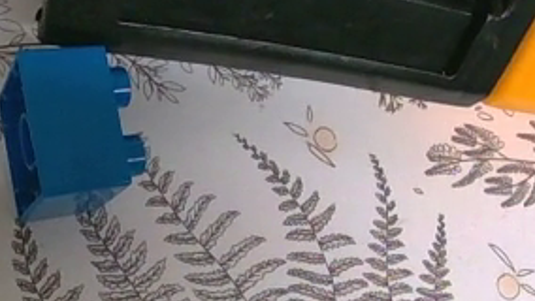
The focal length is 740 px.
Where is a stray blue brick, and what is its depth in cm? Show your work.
Pixel: (64, 126)
Opposite edges: (54, 47), (84, 196)
Size in the image = √((84 − 54)² + (196 − 47)²) = 152 px
Actual size ≈ 3.2 cm
Distance = focal length × actual size ÷ size in the image = 740 × 3.2 ÷ 152 = 15.6 cm
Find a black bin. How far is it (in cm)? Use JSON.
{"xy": [296, 15], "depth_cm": 17.1}
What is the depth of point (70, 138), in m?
0.151
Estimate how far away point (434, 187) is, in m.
0.220
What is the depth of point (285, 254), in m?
0.197
